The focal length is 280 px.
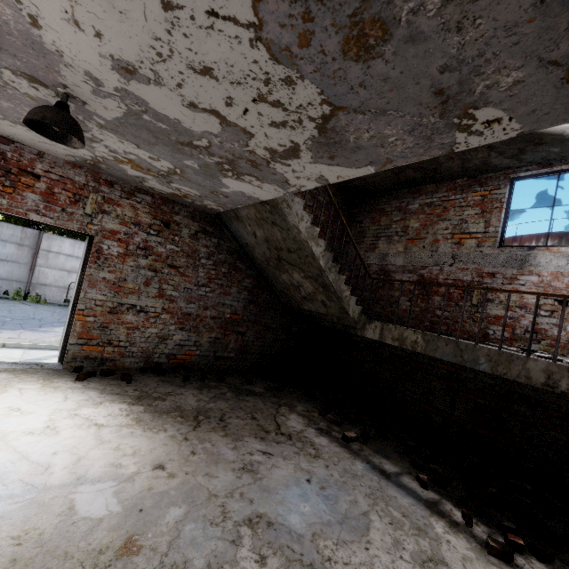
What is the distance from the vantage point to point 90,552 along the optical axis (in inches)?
72.2

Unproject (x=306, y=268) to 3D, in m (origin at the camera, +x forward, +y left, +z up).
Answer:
(5.01, -0.38, 0.27)

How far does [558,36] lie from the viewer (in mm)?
1210

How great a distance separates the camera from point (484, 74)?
1.45 metres

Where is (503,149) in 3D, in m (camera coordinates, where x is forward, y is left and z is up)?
(4.83, -3.72, 2.29)

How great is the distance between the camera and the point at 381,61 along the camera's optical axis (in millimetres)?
1510

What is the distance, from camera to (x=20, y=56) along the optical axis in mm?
2115

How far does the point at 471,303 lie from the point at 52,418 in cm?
663

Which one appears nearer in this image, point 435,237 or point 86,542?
point 86,542

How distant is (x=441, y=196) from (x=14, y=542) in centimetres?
769

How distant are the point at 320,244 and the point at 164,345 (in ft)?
11.6

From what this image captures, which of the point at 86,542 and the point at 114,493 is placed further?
the point at 114,493

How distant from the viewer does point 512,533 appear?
287cm

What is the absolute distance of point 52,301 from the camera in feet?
51.0

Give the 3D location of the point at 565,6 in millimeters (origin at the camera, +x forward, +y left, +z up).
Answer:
(1101, -1089, 1075)

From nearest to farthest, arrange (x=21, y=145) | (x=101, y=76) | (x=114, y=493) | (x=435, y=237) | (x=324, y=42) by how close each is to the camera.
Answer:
(x=324, y=42) < (x=101, y=76) < (x=114, y=493) < (x=21, y=145) < (x=435, y=237)

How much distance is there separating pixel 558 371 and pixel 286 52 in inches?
162

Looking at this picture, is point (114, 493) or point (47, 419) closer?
point (114, 493)

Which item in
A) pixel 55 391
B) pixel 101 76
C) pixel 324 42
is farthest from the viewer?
pixel 55 391

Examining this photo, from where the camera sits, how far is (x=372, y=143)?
2.24 meters

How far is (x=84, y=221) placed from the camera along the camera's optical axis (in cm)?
454

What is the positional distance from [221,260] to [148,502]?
435 cm

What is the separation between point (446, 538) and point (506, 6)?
3851mm
